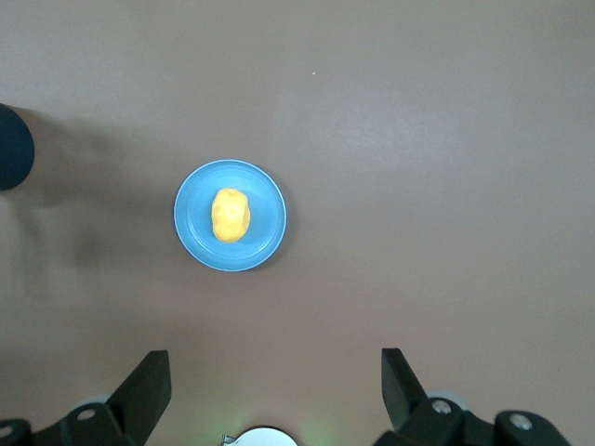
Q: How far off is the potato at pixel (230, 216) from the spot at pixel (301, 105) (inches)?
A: 9 in
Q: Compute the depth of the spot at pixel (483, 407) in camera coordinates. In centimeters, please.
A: 70 cm
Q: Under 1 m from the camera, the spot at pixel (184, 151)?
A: yes
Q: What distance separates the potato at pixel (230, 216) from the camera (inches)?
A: 24 in
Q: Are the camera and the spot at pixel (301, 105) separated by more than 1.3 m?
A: no
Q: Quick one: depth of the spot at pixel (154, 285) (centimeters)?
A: 69 cm
